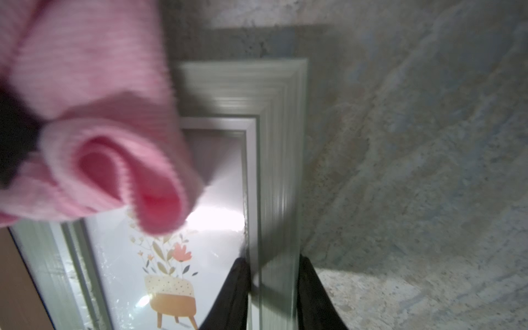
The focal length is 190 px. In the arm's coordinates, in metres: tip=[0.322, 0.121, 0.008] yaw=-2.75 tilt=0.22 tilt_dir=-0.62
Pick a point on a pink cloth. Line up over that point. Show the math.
Pink cloth: pixel (83, 65)
Spot straight below the gripper: (268, 269)
Gap right in the image ≈ -0.057 m
Gap up in the image ≈ 0.086 m
Image right, in the arm's axes = (cos(yaw), sin(yaw)) = (cos(-2.75), sin(-2.75)) = (-0.924, -0.382)
Image up, in the arm's axes = (-sin(yaw), cos(yaw)) = (0.382, -0.924)
Move = gap right * image right + gap up * image up = -0.057 * (-0.924, -0.382) + 0.086 * (0.382, -0.924) = (0.086, -0.058) m
New position = tip + move = (0.322, 0.121) + (0.086, -0.058) = (0.408, 0.063) m
Distance to move = sqrt(0.086^2 + (-0.058)^2) = 0.104 m
Lined up before the move (within 0.02 m)? 0.104 >= 0.02, so no
